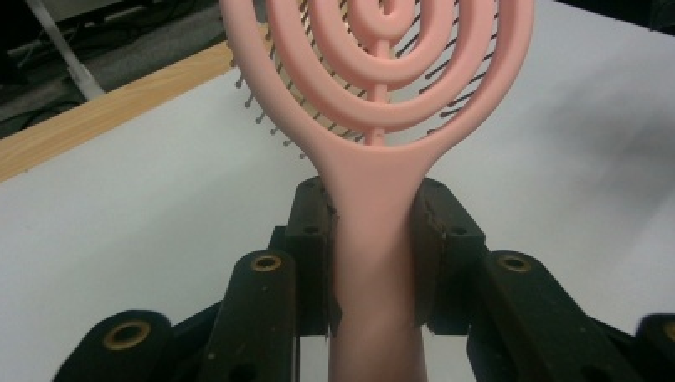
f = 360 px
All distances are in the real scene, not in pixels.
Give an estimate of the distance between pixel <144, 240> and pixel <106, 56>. 172.7 centimetres
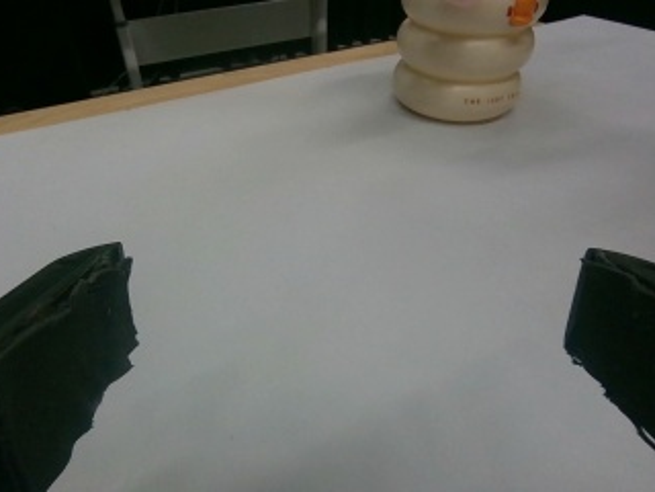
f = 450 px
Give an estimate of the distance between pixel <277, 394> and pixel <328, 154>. 18.9 centimetres
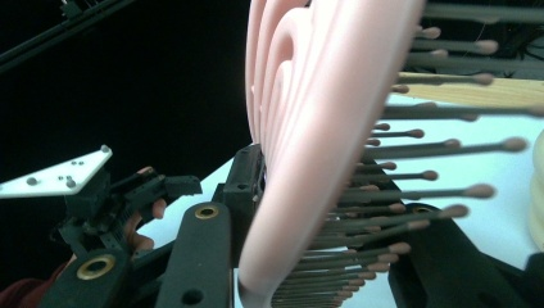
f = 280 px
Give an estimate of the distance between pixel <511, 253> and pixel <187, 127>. 99.8 centimetres
